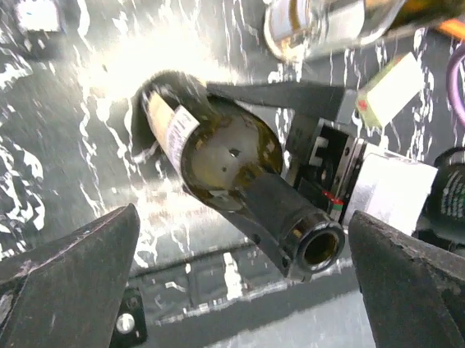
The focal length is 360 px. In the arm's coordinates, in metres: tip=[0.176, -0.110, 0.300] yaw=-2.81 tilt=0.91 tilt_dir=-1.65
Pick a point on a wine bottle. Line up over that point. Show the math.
Wine bottle: pixel (218, 141)
Going straight down, the gripper lands at: (129, 170)
Error right in the picture: about 0.027 m
Error up in the picture: about 0.031 m
Picture right, in the arm's axes = (cos(yaw), sin(yaw)) = (cos(-2.81), sin(-2.81)) = (-0.946, -0.326)
Picture up, in the arm's axes = (-sin(yaw), cos(yaw)) = (0.326, -0.946)
Move = error right * picture right + error up * picture up = 0.027 * (-0.946, -0.326) + 0.031 * (0.326, -0.946) = (-0.015, -0.038) m
New position = tip + move = (0.176, -0.110) + (-0.015, -0.038) = (0.161, -0.148) m
Distance to move = sqrt((-0.015)^2 + (-0.038)^2) = 0.041 m
Lined up before moving (within 0.02 m)? 0.041 >= 0.02, so no
